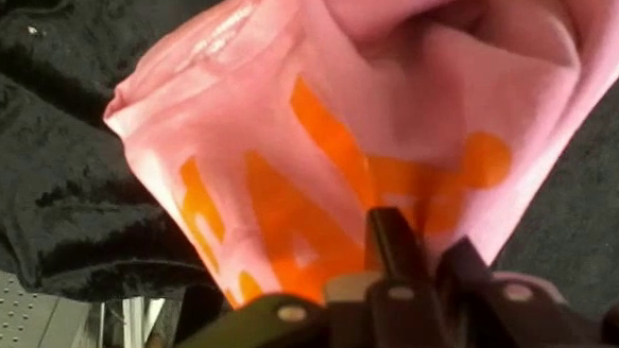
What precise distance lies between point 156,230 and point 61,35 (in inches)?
6.08

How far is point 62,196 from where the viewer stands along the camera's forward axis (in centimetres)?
54.5

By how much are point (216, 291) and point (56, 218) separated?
0.427ft

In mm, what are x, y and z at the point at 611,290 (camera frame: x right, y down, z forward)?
(219, 84, 581)

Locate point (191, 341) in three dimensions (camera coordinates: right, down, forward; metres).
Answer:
(-0.017, 0.025, 0.115)

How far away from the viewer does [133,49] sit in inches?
18.97

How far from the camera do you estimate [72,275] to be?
1.896 ft

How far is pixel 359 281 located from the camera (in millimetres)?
142

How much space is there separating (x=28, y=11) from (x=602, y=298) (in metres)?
0.449

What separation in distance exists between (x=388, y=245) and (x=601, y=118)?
39.3 centimetres

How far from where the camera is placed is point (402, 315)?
0.119 m

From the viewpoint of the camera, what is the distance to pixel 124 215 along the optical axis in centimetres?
55.2

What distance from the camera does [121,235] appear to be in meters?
0.562

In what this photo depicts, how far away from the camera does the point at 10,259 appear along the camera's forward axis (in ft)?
1.895

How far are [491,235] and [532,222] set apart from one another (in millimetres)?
404

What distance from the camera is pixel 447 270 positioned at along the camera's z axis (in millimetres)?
154

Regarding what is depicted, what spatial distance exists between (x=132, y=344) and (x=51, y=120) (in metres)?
1.239

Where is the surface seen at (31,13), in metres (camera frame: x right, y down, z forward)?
(-0.172, -0.099, 0.470)
